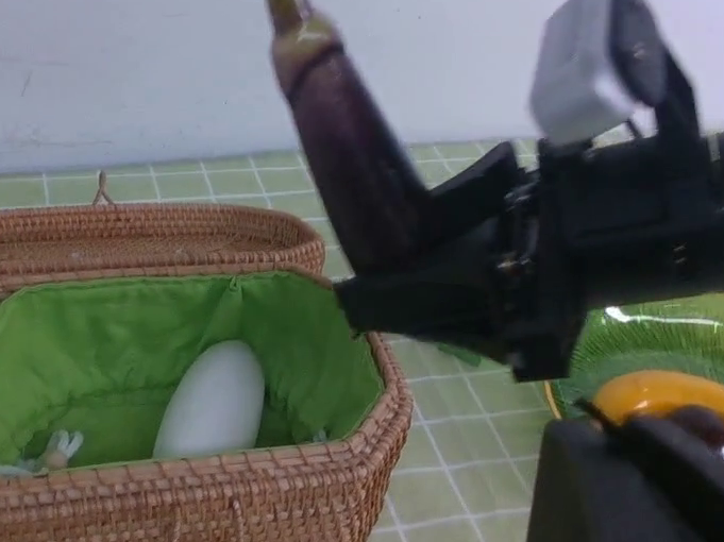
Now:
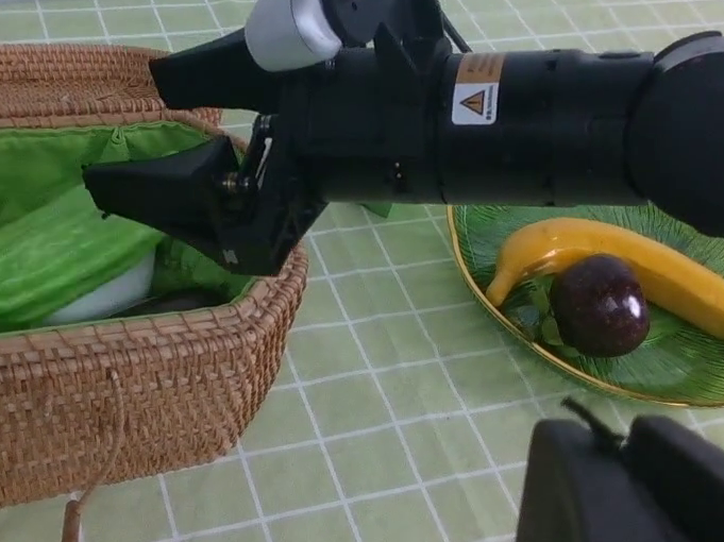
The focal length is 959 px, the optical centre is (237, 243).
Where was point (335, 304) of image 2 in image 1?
[431, 449]
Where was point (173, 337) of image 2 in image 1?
[290, 469]
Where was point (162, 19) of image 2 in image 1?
[262, 181]
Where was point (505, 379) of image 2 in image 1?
hidden
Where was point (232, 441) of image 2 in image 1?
out of view
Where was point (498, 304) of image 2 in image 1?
hidden
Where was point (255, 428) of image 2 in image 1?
out of view
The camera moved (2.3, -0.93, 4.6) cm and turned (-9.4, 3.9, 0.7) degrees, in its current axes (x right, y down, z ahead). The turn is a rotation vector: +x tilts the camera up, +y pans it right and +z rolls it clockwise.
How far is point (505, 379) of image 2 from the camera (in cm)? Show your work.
Match in image 1: hidden, so can't triangulate
Depth: about 61.2 cm
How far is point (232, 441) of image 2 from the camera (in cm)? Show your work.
Match in image 1: out of view, so can't triangulate
Depth: about 52.0 cm
